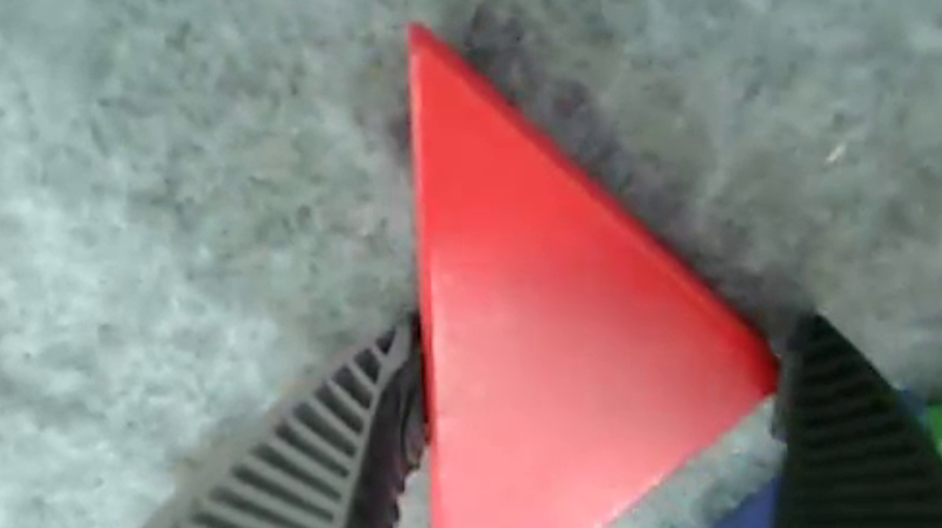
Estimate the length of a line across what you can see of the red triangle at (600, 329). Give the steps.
Real span ≈ 4.1 cm
Edges: (426, 337), (741, 323)
Span in the image = sqrt((741 - 426)^2 + (337 - 323)^2) = 315 px
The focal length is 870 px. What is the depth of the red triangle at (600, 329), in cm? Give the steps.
Distance from the camera = focal length * real span / span in the image = 870 * 4.1 / 315 = 11.3 cm
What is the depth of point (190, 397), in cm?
11.9
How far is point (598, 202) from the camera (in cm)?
10.3
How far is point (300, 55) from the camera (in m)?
0.099
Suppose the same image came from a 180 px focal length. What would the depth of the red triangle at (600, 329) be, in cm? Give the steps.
Distance from the camera = focal length * real span / span in the image = 180 * 4.1 / 315 = 2.3 cm
